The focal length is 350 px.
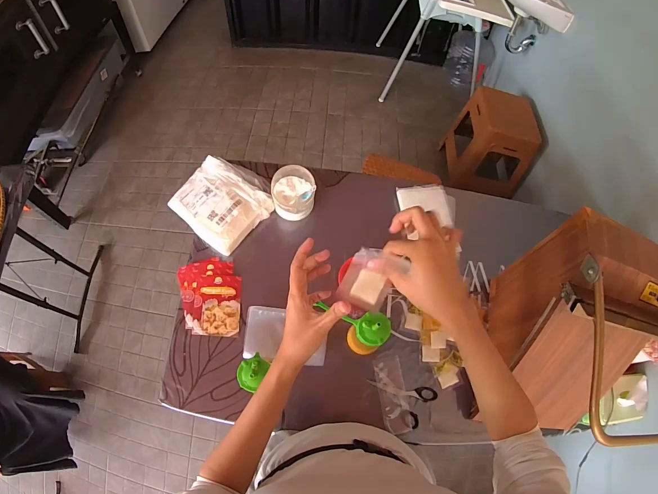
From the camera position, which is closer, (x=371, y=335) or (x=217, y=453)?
(x=217, y=453)

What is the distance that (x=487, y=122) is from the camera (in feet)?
4.062

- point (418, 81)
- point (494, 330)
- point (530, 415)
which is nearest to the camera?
point (530, 415)

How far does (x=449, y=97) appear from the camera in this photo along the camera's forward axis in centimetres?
188.2

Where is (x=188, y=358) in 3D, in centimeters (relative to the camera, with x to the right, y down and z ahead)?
(-28.2, 22.9, 64.0)

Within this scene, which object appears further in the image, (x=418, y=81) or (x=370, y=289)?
(x=418, y=81)

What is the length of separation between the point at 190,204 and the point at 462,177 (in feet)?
4.151

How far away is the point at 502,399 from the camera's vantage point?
33.5cm

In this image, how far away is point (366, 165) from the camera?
118.2 cm

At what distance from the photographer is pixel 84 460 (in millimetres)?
1052

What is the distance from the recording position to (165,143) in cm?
172.2

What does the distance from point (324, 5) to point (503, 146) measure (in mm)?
1412

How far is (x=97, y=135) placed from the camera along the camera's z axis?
1.633 meters

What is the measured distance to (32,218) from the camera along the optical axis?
142.0cm

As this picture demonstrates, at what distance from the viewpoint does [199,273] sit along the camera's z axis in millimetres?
706

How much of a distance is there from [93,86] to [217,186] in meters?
1.496

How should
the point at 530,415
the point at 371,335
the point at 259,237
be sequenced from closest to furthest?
the point at 530,415, the point at 371,335, the point at 259,237

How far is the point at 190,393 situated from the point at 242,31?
2225 millimetres

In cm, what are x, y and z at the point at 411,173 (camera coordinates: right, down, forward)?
(28.5, -25.0, 115.5)

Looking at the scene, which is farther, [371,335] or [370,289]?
[371,335]

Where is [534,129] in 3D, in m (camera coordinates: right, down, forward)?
(0.901, -0.503, 1.245)

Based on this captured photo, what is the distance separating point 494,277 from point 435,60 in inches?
64.61

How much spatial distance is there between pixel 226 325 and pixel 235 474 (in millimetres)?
366
